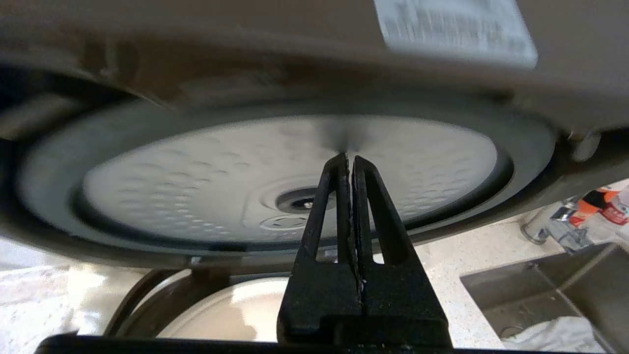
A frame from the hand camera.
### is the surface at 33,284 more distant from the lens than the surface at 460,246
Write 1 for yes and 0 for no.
0

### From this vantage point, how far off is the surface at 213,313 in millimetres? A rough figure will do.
296

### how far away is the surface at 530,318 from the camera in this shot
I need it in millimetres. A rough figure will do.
733

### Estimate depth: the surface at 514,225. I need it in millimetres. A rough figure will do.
666

